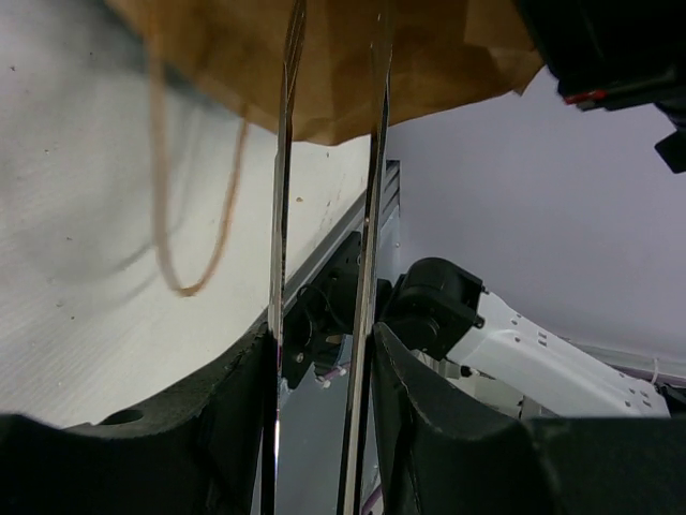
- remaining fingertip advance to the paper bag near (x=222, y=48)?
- 5.8 in
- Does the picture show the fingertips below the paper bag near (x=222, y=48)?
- yes
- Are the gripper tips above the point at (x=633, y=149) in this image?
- no
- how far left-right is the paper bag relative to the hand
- left 2.3 in
